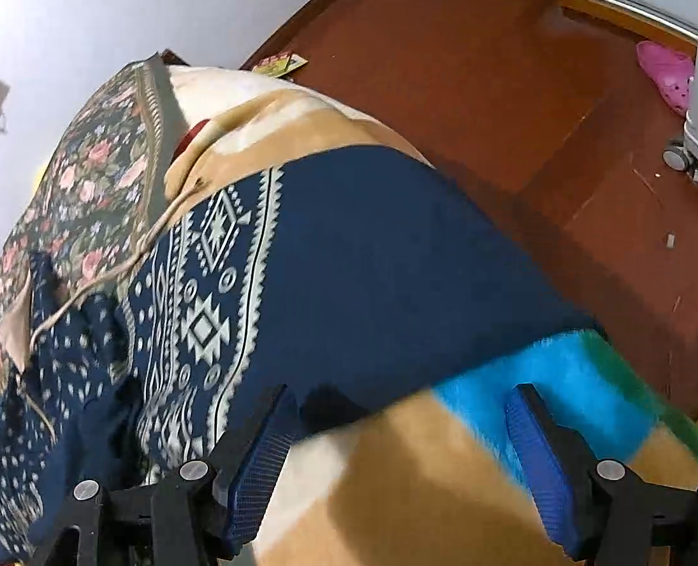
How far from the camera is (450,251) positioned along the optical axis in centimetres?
14.2

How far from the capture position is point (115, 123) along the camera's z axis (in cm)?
51.7

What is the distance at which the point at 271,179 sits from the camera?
199 millimetres

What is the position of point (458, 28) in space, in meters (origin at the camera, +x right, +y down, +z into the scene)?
(0.287, -0.730, 0.919)

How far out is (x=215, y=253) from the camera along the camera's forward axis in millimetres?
195

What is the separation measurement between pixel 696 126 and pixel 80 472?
0.81m

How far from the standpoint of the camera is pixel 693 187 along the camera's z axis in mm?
477

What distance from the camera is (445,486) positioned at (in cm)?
9.5

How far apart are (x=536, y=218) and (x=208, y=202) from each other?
0.60 m

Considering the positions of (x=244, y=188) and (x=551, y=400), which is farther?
(x=244, y=188)

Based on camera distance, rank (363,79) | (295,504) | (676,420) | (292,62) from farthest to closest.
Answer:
(292,62)
(363,79)
(295,504)
(676,420)

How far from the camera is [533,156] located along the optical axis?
0.68 m

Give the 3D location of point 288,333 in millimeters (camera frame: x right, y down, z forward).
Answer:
(-24, 20, 151)

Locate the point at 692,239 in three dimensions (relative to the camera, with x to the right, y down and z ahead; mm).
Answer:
(560, -78, 463)

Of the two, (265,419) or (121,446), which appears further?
(121,446)

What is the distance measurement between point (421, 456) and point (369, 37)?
1326mm

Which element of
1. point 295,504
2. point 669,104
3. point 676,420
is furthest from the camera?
point 669,104

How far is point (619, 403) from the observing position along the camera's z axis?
87 mm

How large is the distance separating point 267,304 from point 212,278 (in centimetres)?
4.4

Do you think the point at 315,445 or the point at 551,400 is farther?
the point at 315,445

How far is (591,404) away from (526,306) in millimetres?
40

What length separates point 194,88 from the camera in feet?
1.52

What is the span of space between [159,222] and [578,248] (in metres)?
0.61
